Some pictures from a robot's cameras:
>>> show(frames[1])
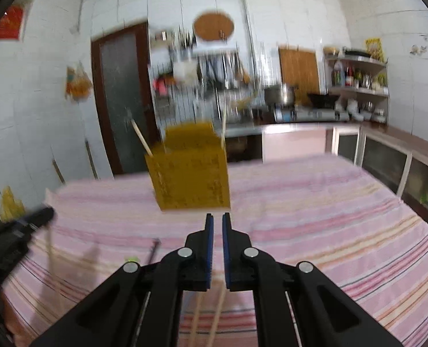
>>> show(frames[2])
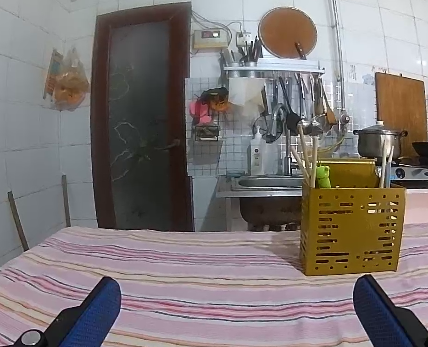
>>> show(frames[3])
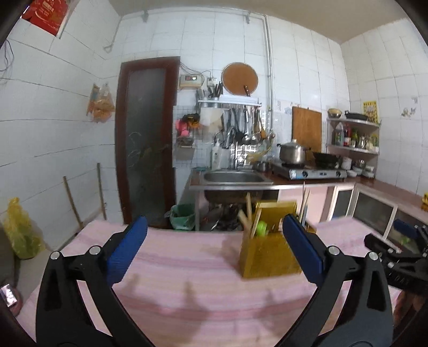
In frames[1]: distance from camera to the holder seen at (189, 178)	0.330 meters
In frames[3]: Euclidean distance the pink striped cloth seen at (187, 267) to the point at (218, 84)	1.510 meters
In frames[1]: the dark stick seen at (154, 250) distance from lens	0.264 meters
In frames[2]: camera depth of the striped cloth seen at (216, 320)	0.273 meters
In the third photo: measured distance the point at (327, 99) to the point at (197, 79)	1.583 meters
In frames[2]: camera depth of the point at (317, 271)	0.373 meters
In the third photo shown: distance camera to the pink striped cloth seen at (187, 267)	0.343 meters
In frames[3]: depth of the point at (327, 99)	1.570 meters
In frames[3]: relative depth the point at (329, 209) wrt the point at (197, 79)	-0.203 meters
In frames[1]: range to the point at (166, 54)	1.283 meters
